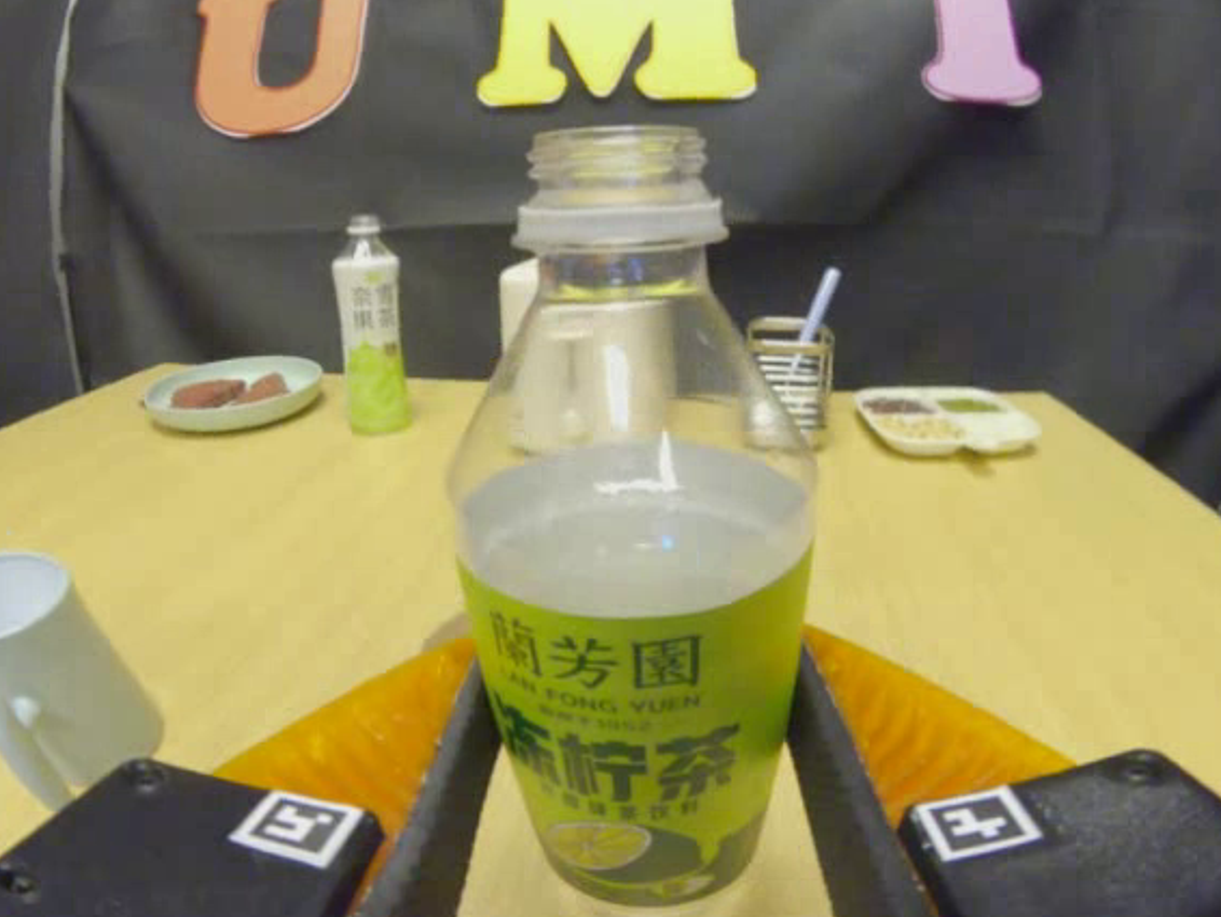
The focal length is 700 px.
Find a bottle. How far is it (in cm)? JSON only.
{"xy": [633, 510], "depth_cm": 9.6}
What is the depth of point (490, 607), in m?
0.10
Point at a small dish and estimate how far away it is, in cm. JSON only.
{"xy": [930, 423], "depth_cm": 58.2}
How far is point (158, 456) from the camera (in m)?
0.52
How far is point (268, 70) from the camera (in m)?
0.78
